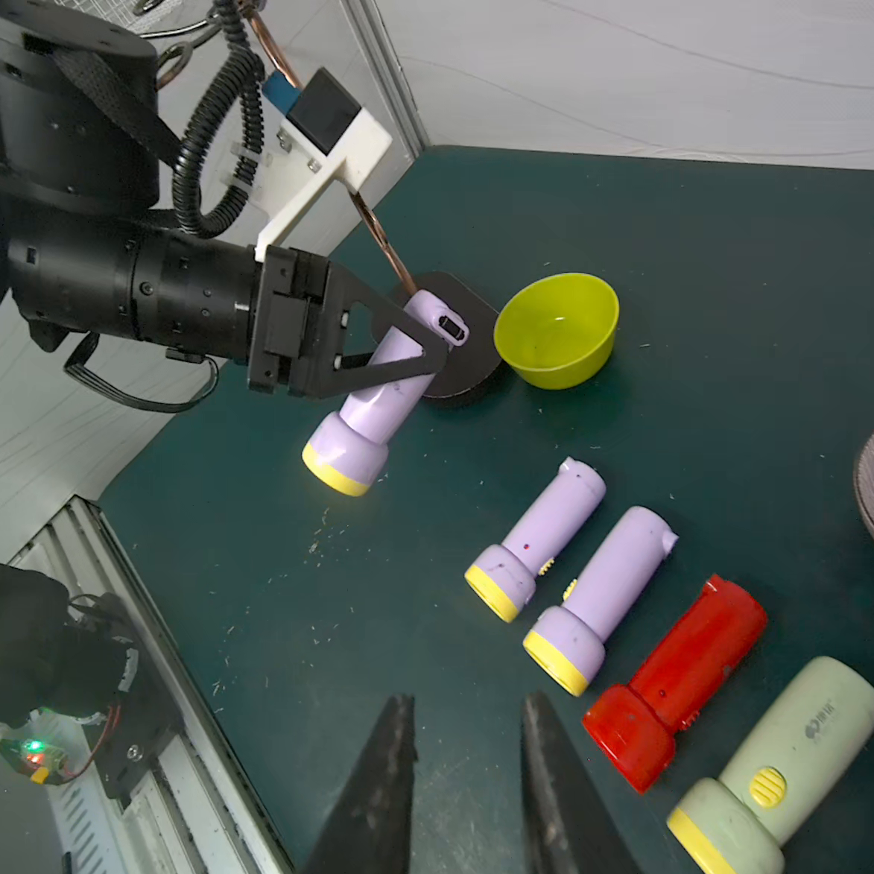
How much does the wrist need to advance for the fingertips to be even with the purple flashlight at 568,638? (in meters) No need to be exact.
0.17 meters more.
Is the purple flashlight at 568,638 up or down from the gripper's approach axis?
It's down.
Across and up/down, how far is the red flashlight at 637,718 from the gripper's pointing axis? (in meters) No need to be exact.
Shift 0.10 meters to the right and 0.17 meters down.
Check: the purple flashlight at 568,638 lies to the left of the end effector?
no
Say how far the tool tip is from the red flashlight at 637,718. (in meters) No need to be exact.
About 0.23 meters straight-line.
